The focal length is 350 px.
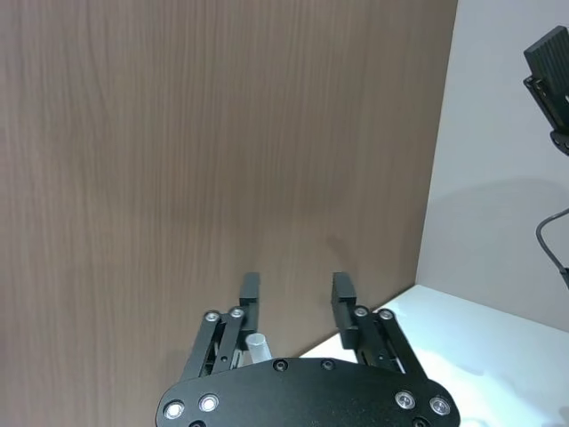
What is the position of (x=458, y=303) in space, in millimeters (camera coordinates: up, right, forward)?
(-182, 358, 713)

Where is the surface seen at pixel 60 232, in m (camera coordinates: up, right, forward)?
(-0.011, -0.147, 0.228)

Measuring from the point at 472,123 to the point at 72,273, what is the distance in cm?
65.7

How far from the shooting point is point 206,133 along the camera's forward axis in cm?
29.9

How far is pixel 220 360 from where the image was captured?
135 mm

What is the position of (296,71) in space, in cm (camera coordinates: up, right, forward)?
(14.9, 1.3, 36.3)

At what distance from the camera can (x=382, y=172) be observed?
0.56 meters

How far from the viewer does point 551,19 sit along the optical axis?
544mm

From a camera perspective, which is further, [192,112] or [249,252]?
[249,252]

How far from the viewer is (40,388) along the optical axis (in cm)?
24.1

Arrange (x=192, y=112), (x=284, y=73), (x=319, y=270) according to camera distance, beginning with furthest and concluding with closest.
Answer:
(x=319, y=270) > (x=284, y=73) > (x=192, y=112)

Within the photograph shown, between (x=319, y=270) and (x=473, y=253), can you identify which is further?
(x=473, y=253)

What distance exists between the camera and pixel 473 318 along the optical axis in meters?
0.66

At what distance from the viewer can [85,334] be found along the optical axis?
0.839 feet

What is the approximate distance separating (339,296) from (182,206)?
17.9cm

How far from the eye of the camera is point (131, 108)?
0.25 meters

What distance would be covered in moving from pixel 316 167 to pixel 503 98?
40.0cm

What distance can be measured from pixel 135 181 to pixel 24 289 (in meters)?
0.10

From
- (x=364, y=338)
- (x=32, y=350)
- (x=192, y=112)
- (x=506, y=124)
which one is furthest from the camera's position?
(x=506, y=124)

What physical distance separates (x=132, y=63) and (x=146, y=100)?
26 millimetres

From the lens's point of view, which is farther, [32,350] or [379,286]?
[379,286]

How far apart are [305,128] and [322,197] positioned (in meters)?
0.10

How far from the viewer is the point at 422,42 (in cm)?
55.8
